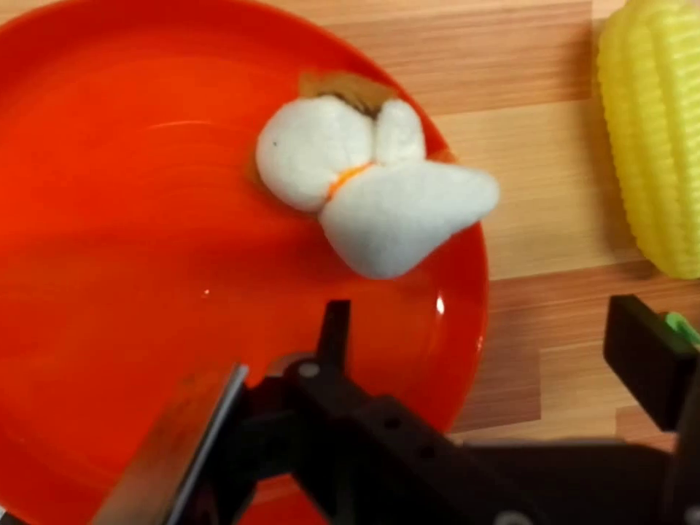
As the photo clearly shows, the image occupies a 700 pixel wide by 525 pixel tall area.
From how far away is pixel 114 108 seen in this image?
6.84 inches

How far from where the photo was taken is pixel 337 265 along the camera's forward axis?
19.0 cm

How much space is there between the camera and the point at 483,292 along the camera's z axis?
0.18 m

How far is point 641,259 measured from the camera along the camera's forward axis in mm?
194

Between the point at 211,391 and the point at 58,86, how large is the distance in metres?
0.12

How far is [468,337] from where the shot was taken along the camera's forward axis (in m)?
0.18

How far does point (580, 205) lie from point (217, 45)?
133 mm

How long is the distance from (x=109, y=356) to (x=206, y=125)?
88 mm

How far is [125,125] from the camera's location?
175mm

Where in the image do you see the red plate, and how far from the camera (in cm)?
(109,292), 19.0 cm

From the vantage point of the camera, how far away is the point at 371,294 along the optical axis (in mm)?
192

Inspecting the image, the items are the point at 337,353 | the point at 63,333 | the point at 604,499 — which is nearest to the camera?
the point at 604,499

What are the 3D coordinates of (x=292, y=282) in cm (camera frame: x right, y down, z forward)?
(-2.0, 0.7, 19.1)

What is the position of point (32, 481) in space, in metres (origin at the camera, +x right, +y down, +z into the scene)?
(-0.108, 0.075, 0.192)

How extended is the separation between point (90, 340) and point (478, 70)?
0.531 ft

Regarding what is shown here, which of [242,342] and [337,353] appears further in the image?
[242,342]

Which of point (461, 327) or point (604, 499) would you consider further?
point (461, 327)

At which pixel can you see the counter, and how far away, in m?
(545, 194), 0.187 m

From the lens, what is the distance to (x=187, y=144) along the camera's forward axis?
178 millimetres
